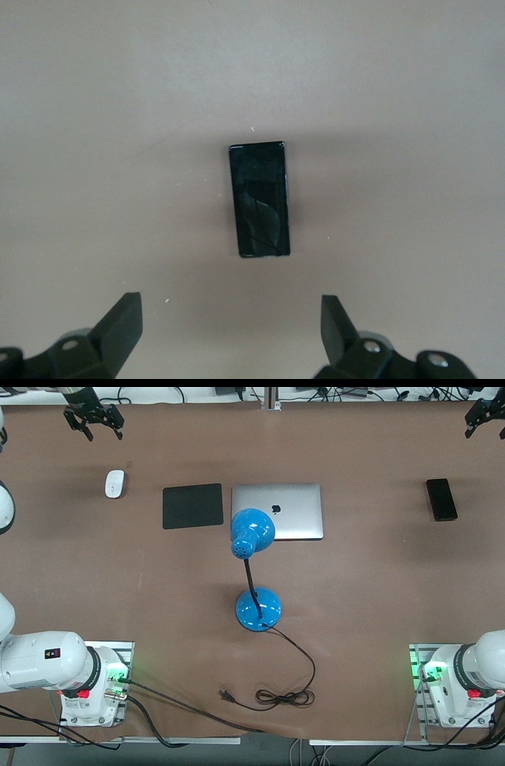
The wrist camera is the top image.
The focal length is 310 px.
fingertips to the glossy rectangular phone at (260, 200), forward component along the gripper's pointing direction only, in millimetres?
About 246 millimetres.
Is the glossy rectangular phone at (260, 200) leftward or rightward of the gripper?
Right.
